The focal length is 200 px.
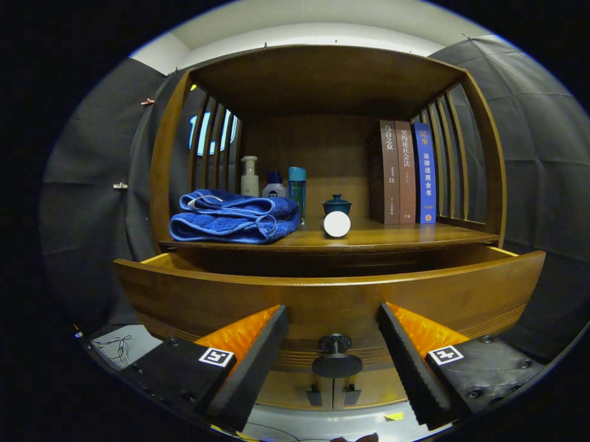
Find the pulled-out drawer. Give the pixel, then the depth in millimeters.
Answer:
[327,294], 130 millimeters

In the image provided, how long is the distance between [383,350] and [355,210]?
475mm

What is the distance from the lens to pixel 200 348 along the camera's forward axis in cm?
6.8

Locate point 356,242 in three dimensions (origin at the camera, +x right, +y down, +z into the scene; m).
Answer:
(0.076, 0.030, 0.239)

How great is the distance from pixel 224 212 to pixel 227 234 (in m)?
0.03

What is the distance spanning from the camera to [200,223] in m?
0.26

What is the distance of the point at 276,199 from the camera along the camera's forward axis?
28.3 cm

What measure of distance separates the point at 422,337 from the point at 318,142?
0.59 metres

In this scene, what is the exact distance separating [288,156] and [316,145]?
0.291 feet

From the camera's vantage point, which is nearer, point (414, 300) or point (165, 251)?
point (414, 300)

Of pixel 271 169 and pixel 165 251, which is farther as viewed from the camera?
pixel 271 169

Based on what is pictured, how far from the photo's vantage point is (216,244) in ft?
0.81

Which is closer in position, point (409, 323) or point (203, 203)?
point (409, 323)

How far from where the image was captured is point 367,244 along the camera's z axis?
8.79 inches

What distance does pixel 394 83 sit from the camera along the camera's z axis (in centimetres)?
30.8

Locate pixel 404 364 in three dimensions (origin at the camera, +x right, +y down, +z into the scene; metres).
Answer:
(0.049, 0.081, 0.062)

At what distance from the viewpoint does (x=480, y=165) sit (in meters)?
0.56

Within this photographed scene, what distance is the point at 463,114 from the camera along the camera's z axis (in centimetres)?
58.2
